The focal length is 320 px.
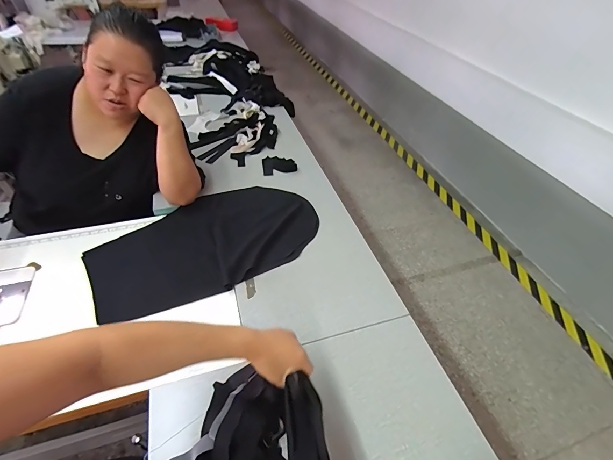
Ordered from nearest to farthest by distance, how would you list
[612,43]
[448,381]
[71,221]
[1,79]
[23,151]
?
1. [448,381]
2. [23,151]
3. [71,221]
4. [1,79]
5. [612,43]

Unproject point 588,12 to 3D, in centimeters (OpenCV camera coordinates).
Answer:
(156.6, -120.8, 178.1)

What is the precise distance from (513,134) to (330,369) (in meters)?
2.044

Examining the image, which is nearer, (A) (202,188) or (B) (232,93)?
(A) (202,188)

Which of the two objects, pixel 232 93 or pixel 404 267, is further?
pixel 404 267

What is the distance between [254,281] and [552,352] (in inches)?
60.78

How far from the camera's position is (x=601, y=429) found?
129.8 centimetres

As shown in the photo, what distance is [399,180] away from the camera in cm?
239.4

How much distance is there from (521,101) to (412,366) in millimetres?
1959

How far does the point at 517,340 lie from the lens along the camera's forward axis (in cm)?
154.5

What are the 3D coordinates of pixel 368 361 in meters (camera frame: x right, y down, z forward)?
(0.136, 0.288, 0.703)

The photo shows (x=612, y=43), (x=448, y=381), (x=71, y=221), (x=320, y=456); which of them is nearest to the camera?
(x=320, y=456)

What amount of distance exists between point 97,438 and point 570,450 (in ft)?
5.549

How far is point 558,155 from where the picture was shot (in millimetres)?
1831

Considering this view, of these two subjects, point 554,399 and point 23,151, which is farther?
point 554,399

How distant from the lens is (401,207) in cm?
217.6

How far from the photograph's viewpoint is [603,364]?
150.3 centimetres

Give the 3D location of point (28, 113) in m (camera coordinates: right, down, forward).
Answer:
(-0.717, -0.300, 0.826)

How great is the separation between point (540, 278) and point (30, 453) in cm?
236.3

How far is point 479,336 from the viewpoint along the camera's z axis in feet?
5.142

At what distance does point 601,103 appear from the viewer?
1771 millimetres

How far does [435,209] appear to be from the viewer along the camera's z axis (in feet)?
7.187

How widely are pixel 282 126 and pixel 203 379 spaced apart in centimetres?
107.1
